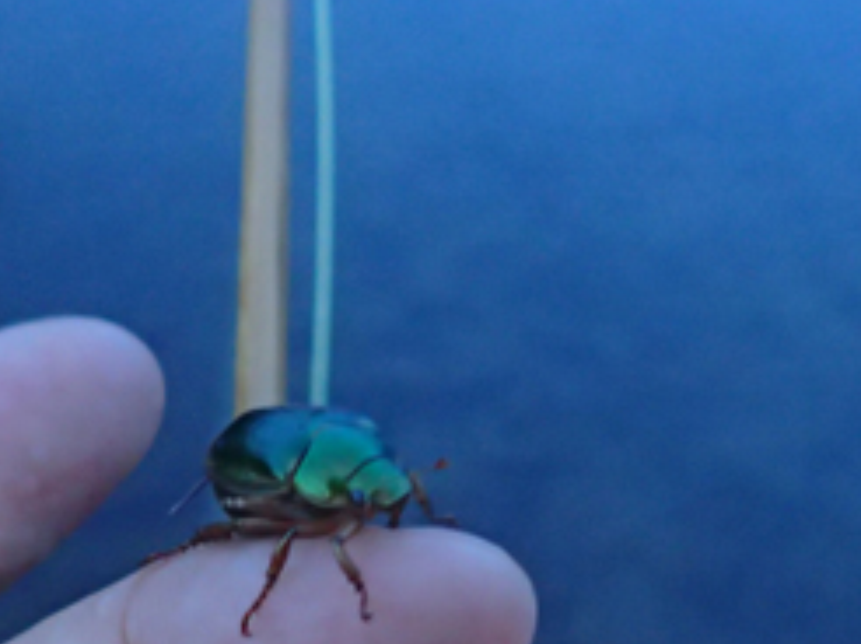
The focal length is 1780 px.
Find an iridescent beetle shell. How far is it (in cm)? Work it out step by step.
Pixel: (306, 488)
Endpoints: (148, 561), (439, 467)
Span in pixels = sqrt((439 - 148)^2 + (561 - 467)^2) = 306 px
True span ≈ 2.3 cm
Distance = focal length * true span / span in pixels = 1780 * 2.3 / 306 = 13.4 cm
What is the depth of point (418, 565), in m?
0.125
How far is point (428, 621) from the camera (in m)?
0.125
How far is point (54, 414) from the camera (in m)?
0.155
